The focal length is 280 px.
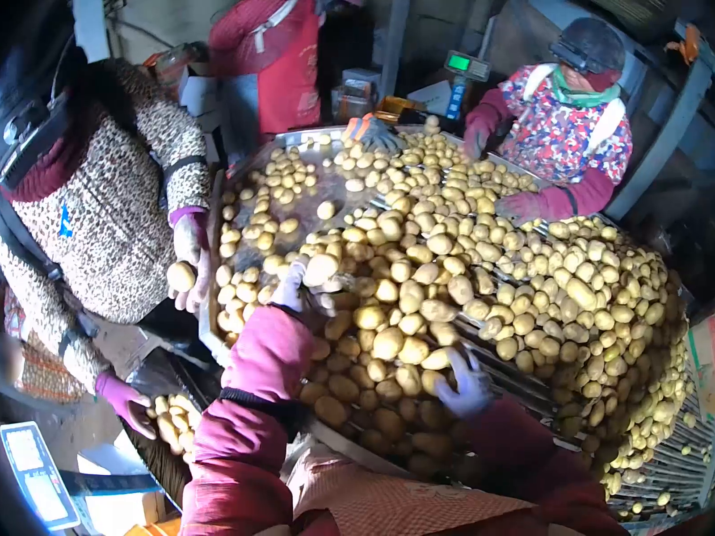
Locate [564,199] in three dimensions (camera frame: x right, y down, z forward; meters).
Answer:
(0.612, -0.201, 0.627)

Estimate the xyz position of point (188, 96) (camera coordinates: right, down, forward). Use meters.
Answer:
(-1.257, -1.238, 1.429)

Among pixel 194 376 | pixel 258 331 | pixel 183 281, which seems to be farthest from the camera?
pixel 194 376

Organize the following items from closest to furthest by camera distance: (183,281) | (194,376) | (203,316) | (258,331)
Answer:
(258,331) < (183,281) < (203,316) < (194,376)

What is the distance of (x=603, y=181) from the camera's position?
54.2 cm

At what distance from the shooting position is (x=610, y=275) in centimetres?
44.8

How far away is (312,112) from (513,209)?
1.013 meters

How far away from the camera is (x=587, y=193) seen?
58.2 cm

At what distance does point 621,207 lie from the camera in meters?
0.755

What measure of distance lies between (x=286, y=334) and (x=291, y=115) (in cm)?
107.4

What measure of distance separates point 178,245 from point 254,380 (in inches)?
10.49

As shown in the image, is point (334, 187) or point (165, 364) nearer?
point (165, 364)

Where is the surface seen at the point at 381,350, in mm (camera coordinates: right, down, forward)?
(40, 137, 443)

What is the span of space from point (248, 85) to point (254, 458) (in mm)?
1157

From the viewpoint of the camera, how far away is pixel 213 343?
17.15 inches

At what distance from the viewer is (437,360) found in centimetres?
45.3

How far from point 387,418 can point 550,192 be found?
73.2 cm

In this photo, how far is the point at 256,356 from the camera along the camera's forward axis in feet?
0.979

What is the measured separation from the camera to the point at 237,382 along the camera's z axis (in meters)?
0.286

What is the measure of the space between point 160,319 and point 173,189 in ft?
1.746

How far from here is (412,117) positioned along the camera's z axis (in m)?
1.348

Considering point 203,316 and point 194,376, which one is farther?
point 194,376
